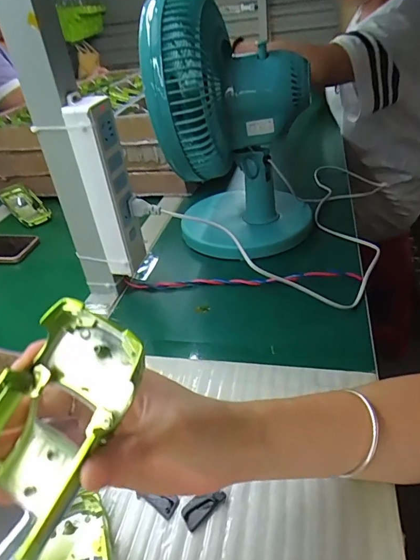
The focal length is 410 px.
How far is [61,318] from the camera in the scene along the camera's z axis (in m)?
0.194

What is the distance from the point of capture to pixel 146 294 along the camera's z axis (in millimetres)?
536

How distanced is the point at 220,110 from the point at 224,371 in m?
0.315

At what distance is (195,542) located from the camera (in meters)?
0.283

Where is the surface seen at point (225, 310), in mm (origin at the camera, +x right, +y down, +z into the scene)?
(18, 36, 486)

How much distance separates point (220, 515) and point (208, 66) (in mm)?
455

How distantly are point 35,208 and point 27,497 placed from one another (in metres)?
0.720

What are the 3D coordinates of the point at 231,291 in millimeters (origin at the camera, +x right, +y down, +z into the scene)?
(27, 14, 511)

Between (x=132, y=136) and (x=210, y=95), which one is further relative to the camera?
(x=132, y=136)

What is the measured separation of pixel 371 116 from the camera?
932 mm

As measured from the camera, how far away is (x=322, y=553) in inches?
10.67

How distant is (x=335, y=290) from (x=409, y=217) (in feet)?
2.696

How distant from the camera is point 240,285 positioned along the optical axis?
0.517 meters

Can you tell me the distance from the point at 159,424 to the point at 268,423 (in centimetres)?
7.5

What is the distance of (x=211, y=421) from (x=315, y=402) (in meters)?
0.092

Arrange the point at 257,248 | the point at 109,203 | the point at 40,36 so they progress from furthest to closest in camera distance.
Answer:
the point at 257,248, the point at 109,203, the point at 40,36

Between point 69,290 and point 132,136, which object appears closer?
point 132,136

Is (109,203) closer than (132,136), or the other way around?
(109,203)

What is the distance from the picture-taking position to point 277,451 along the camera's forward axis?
248 millimetres

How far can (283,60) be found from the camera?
48.5cm

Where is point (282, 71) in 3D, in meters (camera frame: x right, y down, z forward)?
(0.088, -0.253, 0.494)

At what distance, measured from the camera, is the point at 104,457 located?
168 millimetres

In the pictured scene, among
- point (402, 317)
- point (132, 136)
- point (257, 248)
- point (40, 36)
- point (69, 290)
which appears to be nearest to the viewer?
point (40, 36)
